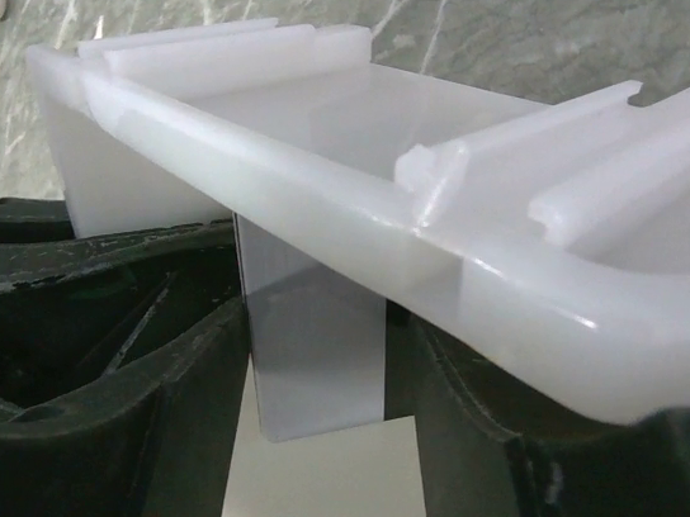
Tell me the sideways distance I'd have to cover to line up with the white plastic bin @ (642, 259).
1.8 in to the right
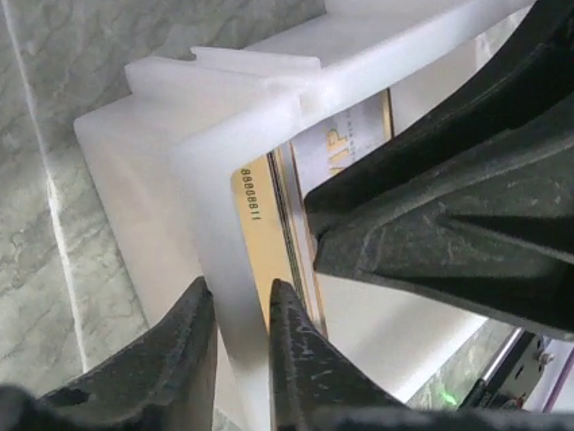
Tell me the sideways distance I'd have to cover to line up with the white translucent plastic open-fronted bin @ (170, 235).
0.9 in to the left
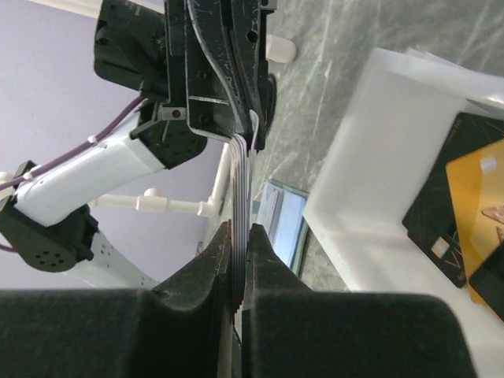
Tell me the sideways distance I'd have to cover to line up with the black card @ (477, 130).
5.4 in to the right
